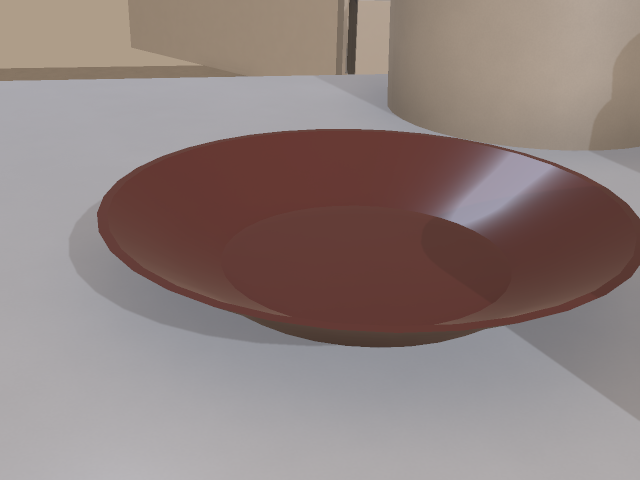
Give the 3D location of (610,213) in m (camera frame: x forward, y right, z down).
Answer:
(0.251, 0.092, -0.008)

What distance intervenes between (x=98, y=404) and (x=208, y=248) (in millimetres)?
80

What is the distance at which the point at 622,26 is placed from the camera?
365 millimetres

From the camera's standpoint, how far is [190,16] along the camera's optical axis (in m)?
4.548

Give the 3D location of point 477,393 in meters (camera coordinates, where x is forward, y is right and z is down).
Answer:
(0.196, 0.039, 0.038)

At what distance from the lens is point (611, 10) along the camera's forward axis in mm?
362

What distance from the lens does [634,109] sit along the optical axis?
1.267ft

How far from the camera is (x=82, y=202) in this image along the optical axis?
30.9cm

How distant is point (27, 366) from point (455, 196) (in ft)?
0.542

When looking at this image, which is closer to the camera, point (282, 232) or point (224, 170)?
point (282, 232)

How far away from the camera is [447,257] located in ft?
0.855

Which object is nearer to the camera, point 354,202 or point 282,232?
point 282,232

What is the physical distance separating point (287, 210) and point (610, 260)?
0.391ft

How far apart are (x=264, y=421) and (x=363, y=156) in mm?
156

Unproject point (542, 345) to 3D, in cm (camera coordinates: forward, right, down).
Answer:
(21.8, 6.1, 2.9)

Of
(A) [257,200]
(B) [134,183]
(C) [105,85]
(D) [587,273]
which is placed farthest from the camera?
(C) [105,85]

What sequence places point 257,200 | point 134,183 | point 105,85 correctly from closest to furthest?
1. point 134,183
2. point 257,200
3. point 105,85

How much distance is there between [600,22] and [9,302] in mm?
281

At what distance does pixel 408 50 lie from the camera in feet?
1.372

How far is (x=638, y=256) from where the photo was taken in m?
0.216

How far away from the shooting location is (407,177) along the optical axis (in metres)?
0.310

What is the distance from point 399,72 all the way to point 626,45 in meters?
0.117
